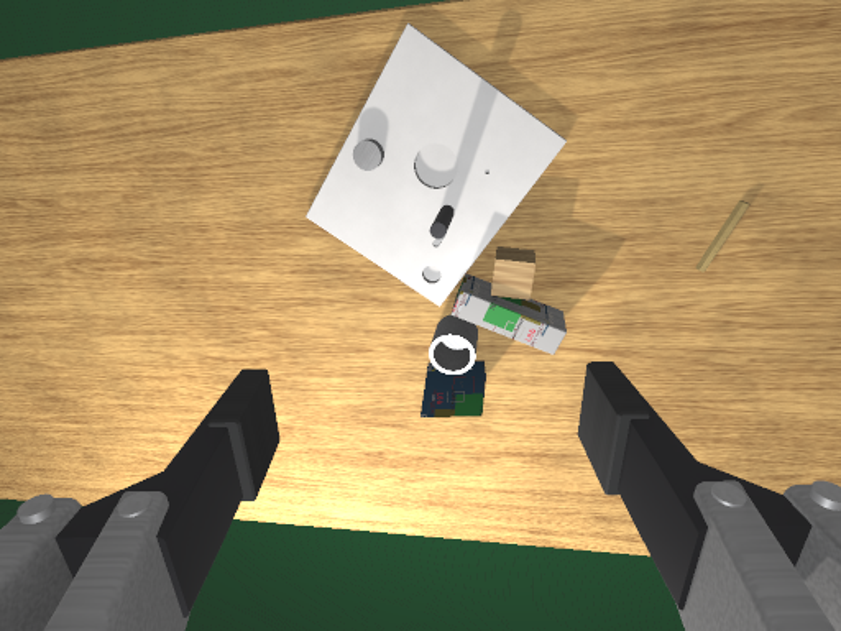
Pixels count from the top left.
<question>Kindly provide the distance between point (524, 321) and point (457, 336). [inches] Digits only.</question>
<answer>2.6</answer>
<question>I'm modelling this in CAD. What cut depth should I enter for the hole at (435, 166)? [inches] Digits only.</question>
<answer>0.3</answer>
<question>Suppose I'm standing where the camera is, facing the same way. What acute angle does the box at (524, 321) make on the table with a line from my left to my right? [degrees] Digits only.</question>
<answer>19</answer>
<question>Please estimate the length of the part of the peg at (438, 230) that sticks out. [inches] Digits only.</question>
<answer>2.4</answer>
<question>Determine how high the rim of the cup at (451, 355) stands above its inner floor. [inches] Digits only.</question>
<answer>1.7</answer>
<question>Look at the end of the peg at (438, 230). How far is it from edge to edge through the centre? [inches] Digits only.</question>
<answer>0.6</answer>
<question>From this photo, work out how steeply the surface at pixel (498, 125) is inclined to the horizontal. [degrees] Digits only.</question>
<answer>0</answer>
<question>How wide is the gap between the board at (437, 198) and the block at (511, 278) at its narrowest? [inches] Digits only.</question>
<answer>0.4</answer>
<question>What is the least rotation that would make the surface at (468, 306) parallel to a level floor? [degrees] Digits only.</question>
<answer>1</answer>
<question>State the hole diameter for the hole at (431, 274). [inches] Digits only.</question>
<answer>0.8</answer>
